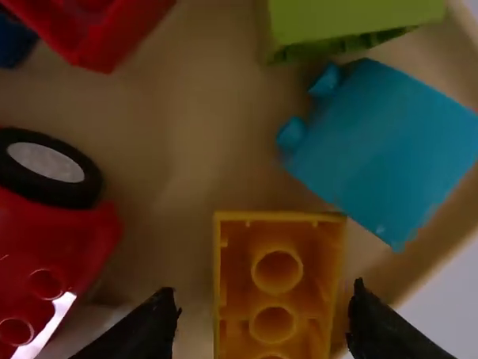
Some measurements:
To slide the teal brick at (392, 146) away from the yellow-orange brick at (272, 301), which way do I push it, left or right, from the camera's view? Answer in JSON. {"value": "right"}
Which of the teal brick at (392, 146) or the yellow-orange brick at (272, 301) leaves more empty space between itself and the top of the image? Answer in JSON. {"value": "the yellow-orange brick"}
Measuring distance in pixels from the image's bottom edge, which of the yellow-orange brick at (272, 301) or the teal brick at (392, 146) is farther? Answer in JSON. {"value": "the teal brick"}
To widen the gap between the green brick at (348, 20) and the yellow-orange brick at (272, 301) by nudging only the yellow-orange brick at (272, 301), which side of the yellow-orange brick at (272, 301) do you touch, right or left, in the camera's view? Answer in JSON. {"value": "right"}
